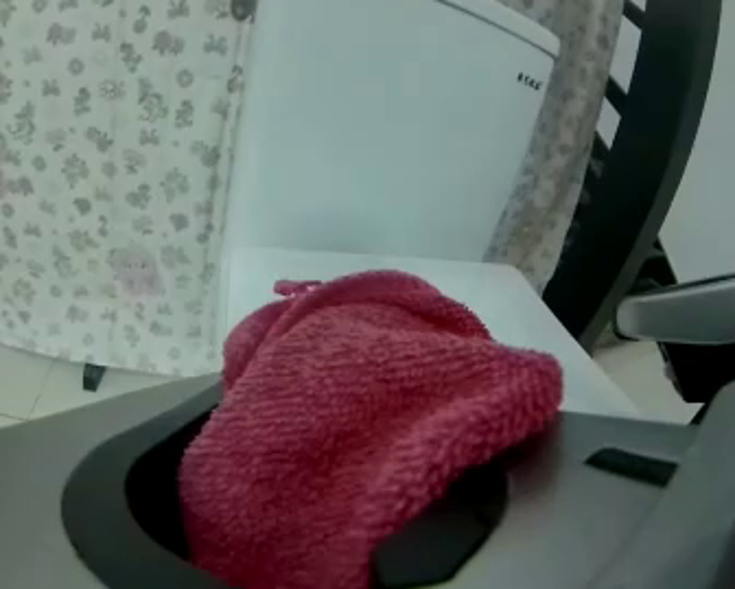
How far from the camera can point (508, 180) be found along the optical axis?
1.324 feet

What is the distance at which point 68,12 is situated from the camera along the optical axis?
0.728 feet

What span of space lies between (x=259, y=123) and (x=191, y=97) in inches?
9.39

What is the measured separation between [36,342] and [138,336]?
0.745ft

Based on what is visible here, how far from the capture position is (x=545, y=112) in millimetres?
675

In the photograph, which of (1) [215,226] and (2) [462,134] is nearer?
(2) [462,134]

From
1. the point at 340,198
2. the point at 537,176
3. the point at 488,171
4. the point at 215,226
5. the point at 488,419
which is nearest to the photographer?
the point at 488,419

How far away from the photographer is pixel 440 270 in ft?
1.183

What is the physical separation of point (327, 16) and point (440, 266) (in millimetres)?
273

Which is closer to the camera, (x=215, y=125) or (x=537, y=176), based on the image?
(x=215, y=125)

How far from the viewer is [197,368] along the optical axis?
67.7 cm

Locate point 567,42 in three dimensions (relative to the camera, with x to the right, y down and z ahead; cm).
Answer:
(50.0, -52.3, 58.9)

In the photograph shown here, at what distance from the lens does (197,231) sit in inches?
19.58

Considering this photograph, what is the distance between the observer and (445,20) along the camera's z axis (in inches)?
9.73

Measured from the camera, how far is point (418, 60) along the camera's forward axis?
263 mm

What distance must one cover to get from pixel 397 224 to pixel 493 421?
0.319 meters

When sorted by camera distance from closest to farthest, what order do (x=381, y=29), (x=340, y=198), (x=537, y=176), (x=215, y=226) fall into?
(x=381, y=29)
(x=340, y=198)
(x=215, y=226)
(x=537, y=176)

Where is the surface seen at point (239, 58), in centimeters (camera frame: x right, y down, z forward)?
(-17.2, -33.3, 36.1)

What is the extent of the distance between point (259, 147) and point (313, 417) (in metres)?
0.260

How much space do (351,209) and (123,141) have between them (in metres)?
0.378

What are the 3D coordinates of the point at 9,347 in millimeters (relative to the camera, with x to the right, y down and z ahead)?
(-709, 172, 453)

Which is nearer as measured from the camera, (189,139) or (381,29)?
(381,29)

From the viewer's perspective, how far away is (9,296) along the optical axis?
430 millimetres
